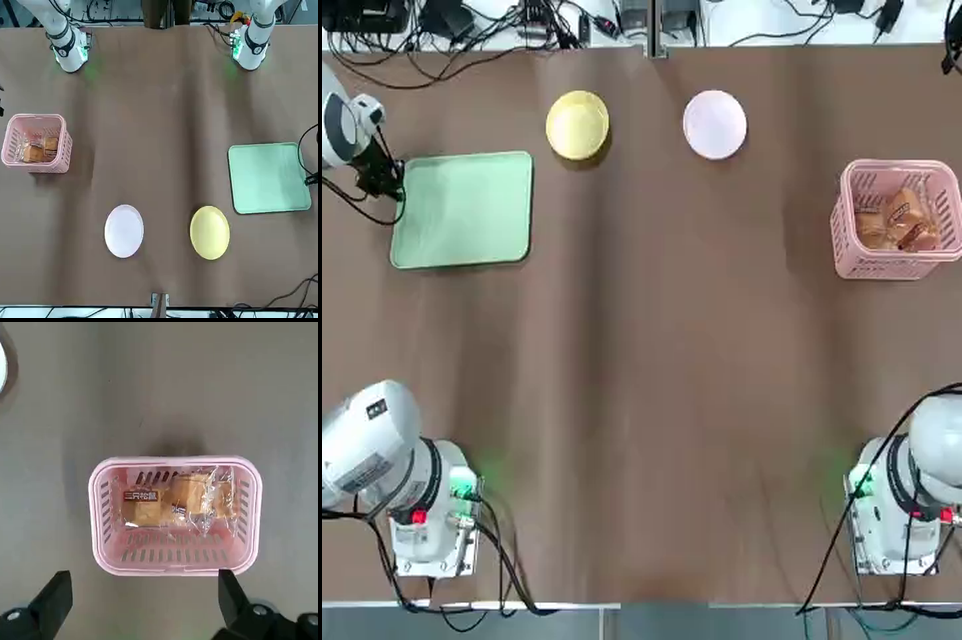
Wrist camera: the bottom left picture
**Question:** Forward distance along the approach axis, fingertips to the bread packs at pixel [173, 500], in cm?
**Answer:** 31.8 cm

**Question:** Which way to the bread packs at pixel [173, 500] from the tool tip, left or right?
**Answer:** right

